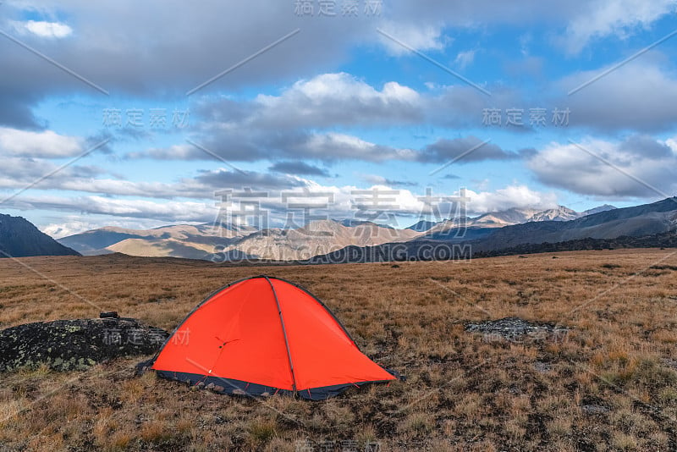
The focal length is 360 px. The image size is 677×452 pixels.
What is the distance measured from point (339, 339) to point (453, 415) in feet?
12.7

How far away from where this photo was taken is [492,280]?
2775 centimetres

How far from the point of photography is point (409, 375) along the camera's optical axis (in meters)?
10.4

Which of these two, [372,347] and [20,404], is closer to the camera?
[20,404]

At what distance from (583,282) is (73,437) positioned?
28.3 metres

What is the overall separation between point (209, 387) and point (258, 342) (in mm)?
1616

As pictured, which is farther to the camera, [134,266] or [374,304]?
[134,266]

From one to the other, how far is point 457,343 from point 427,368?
9.38 ft

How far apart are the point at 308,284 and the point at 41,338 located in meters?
19.5

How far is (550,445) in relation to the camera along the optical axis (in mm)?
6543

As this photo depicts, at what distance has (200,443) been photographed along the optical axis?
22.4 feet

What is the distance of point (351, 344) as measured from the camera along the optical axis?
11.1 m

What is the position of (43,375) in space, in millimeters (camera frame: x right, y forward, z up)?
(-7999, 9812, -4051)

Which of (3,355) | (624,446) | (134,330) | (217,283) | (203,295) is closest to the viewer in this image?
(624,446)

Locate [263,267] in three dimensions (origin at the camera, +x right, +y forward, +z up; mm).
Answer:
(-13856, 66938, -7750)

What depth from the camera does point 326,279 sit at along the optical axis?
3291 cm

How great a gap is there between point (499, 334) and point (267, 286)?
903 centimetres

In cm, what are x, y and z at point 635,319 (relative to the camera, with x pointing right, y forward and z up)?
(1191, 1453, -376)

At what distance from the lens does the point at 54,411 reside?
25.7 ft

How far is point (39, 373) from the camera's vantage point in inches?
388

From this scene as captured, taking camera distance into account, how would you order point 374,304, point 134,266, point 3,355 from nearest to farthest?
point 3,355 < point 374,304 < point 134,266

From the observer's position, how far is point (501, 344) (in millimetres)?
12602
